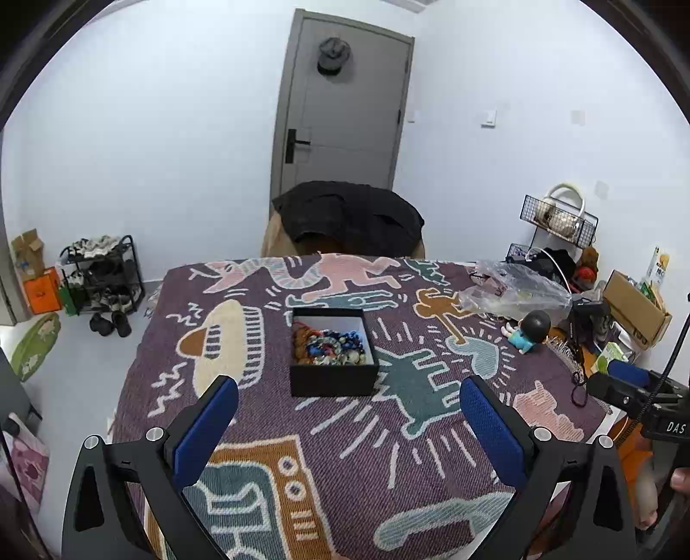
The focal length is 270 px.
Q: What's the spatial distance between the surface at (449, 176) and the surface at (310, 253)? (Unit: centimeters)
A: 97.7 cm
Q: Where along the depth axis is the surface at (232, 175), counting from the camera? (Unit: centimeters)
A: 144.6 cm
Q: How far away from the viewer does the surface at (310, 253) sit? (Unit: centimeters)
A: 80.3 cm
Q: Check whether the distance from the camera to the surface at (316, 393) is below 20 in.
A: yes
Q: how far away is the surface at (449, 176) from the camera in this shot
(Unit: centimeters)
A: 126.9 cm
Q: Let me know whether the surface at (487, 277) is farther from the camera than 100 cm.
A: no
